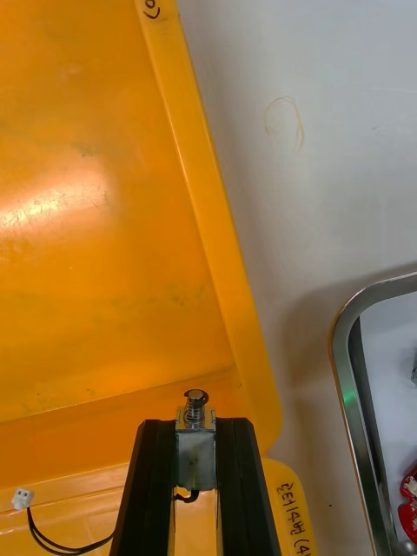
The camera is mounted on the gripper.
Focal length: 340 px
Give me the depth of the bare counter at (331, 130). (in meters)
0.209 m
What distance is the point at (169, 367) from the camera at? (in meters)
0.244 m
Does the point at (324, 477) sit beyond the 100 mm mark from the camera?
yep
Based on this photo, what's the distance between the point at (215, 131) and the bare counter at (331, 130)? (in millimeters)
71 mm
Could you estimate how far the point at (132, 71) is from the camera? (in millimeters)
203 mm
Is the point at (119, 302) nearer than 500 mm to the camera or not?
yep
